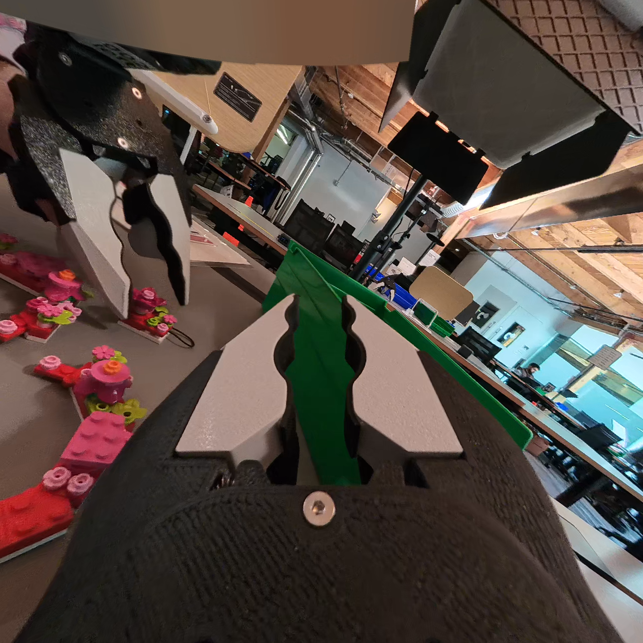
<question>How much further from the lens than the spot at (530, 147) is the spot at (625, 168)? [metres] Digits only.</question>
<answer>2.08</answer>
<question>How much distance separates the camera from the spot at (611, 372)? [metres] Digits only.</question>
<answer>4.72</answer>
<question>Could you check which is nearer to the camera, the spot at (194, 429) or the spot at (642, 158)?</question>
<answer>spot at (194, 429)</answer>
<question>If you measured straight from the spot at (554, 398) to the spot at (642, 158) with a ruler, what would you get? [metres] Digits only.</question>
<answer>4.00</answer>
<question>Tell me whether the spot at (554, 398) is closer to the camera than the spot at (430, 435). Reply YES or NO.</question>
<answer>NO</answer>
